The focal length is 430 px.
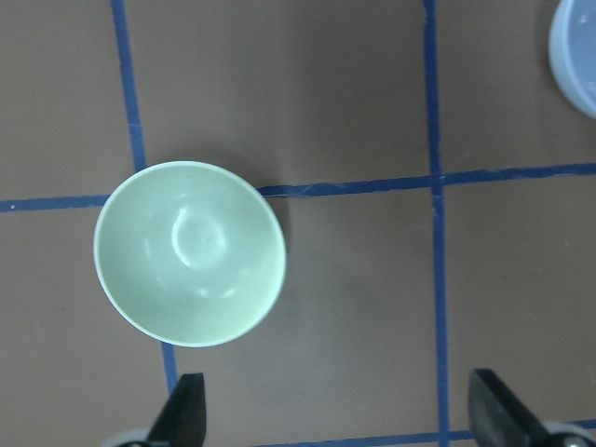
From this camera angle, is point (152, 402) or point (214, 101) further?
point (152, 402)

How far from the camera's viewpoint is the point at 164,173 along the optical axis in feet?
0.99

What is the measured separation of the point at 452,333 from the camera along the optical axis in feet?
1.26

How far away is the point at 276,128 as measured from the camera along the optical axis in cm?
34.8

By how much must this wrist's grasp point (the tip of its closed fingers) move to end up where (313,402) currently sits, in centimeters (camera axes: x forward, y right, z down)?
(23.2, -0.1, 10.4)

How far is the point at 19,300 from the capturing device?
365 millimetres

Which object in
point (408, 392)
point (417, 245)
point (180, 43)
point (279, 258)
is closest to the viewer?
point (279, 258)

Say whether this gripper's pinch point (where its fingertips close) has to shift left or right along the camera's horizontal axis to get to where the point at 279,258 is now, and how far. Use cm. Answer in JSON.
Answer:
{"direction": "left", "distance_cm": 2.7}

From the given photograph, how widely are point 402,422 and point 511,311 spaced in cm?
14.1

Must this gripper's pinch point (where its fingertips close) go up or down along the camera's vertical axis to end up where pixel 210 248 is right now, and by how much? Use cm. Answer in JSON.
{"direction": "up", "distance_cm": 3.9}

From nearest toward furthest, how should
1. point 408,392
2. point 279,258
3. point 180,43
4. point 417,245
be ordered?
point 279,258 → point 180,43 → point 417,245 → point 408,392

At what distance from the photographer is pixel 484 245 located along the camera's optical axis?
0.37 m

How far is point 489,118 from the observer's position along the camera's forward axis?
352mm

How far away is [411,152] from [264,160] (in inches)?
4.76

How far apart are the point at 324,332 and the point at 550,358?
209mm

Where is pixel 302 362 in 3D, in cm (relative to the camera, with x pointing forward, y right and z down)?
(38.5, 0.2, 12.3)

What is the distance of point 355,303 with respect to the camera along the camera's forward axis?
0.38 m

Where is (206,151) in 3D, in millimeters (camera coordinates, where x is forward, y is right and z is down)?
(350, -76, -60)

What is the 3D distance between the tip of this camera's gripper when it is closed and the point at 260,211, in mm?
172

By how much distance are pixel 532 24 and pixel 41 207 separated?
41.9 cm

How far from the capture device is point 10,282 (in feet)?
1.19

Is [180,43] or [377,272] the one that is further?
[377,272]

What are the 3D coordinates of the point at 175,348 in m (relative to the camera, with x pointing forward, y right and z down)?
(0.378, -0.109, 0.108)

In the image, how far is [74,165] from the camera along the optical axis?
1.141 ft

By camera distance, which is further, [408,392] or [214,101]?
[408,392]

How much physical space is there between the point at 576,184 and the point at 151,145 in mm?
355

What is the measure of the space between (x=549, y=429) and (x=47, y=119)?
0.52 m
